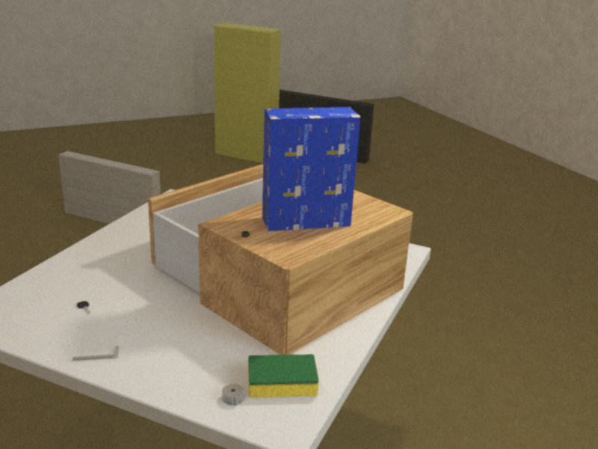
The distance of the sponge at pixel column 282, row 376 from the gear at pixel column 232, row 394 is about 8.2 cm.
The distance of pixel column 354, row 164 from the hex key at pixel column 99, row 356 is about 53.7 cm.
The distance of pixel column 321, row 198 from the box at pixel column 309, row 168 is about 6.3 cm.
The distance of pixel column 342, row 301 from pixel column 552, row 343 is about 139.2 cm.
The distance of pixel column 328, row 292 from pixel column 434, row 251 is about 182.4 cm.
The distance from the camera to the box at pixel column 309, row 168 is 113.6 cm.
